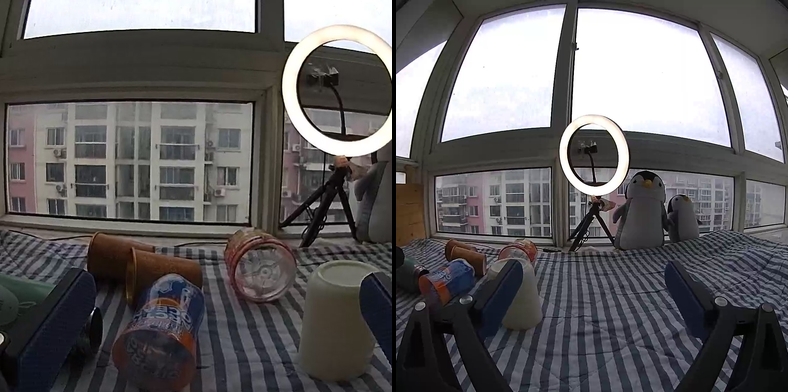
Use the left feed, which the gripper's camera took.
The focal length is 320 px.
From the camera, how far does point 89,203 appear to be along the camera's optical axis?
0.777m

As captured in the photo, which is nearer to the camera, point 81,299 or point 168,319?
point 81,299

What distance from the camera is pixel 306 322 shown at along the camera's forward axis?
0.850ft

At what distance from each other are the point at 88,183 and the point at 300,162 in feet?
1.689

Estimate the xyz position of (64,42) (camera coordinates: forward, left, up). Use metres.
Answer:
(0.645, 0.312, 0.347)

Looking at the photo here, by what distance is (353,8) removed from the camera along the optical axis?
26.29 inches

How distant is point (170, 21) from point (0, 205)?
628 mm

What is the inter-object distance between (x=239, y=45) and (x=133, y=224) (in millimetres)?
478

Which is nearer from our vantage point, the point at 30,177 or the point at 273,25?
the point at 273,25

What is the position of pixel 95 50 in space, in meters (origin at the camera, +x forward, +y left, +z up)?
(0.648, 0.232, 0.319)

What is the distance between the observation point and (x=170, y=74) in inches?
25.76

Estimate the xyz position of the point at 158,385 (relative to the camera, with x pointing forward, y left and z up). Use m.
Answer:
(0.230, 0.034, -0.154)

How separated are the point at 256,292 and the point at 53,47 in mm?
673

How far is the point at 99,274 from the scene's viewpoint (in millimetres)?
426

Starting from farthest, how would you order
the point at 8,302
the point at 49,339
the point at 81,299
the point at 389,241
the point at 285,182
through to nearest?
1. the point at 285,182
2. the point at 389,241
3. the point at 8,302
4. the point at 81,299
5. the point at 49,339

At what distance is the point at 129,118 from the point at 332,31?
19.17 inches

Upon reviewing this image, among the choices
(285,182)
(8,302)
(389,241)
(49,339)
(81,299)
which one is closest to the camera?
(49,339)

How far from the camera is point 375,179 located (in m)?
0.650

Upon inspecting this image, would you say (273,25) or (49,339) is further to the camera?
(273,25)

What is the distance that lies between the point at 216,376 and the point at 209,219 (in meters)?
0.537

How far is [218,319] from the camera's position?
1.170ft

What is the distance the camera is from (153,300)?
0.281 m

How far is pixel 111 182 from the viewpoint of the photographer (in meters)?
0.767
